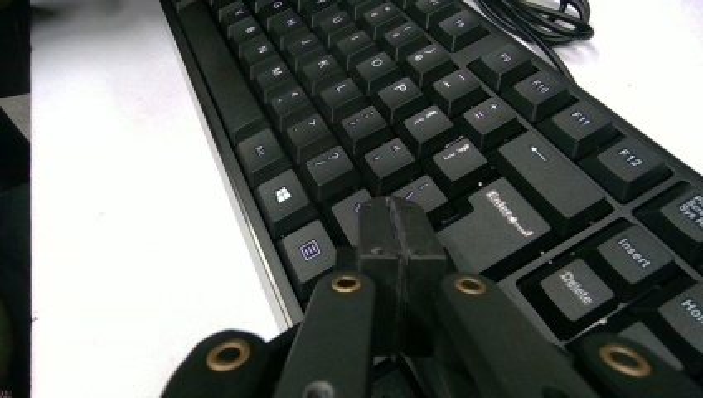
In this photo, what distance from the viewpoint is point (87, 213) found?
6.28 inches

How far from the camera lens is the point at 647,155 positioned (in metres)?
0.11

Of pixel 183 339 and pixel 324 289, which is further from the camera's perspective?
pixel 183 339

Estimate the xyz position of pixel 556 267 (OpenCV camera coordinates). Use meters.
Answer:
(0.057, 0.019, 0.099)

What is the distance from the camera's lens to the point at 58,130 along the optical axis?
193 millimetres

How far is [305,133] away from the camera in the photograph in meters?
0.14

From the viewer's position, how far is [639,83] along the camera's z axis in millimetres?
148

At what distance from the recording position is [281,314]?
0.12 metres

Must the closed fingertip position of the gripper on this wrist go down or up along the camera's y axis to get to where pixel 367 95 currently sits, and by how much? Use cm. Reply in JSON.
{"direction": "up", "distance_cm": 4.9}

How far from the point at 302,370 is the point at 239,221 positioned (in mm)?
102

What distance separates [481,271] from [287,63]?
0.13 m

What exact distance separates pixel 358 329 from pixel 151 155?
6.12 inches

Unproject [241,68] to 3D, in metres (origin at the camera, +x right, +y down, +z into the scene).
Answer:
(-0.053, -0.063, 0.174)

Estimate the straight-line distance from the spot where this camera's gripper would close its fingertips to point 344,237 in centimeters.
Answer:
1.3

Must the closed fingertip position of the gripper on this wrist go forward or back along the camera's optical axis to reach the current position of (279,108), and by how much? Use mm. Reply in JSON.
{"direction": "forward", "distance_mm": 35}

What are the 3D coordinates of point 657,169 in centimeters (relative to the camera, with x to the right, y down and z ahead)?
(9.1, -0.9, 10.6)

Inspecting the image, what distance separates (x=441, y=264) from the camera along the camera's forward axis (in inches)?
2.78

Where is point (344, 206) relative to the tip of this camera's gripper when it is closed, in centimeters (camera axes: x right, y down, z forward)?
(-1.1, -0.4, 0.8)

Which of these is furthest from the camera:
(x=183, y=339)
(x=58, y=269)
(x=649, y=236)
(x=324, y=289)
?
(x=58, y=269)

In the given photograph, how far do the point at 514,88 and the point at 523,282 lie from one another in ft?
0.23

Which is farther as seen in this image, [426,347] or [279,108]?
[279,108]

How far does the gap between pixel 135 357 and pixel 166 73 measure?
151 mm

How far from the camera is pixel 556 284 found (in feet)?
0.31

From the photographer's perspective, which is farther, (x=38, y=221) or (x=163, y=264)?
(x=38, y=221)

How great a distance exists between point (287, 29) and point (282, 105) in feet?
0.17

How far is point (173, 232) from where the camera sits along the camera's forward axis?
0.480 feet

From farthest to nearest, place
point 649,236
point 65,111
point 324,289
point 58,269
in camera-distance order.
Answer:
1. point 65,111
2. point 58,269
3. point 649,236
4. point 324,289
